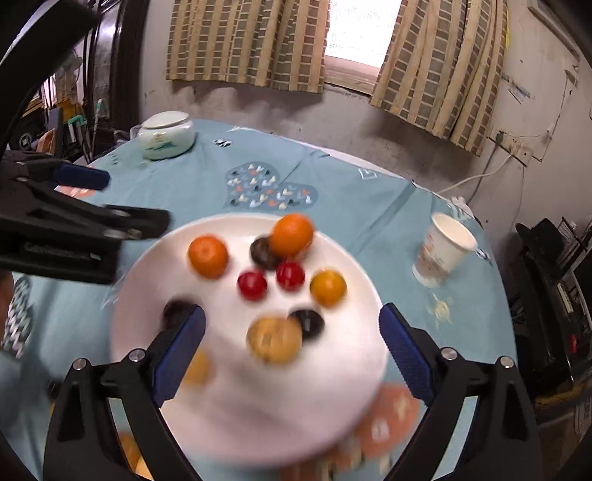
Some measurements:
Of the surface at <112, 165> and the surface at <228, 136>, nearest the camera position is the surface at <112, 165>.
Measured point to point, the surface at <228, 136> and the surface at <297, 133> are 0.567 metres apart.
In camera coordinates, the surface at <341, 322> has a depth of 0.218 metres.
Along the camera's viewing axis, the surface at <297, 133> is 0.984 metres out.
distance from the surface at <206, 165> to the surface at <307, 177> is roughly 0.192 metres
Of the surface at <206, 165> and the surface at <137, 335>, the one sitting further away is the surface at <206, 165>.
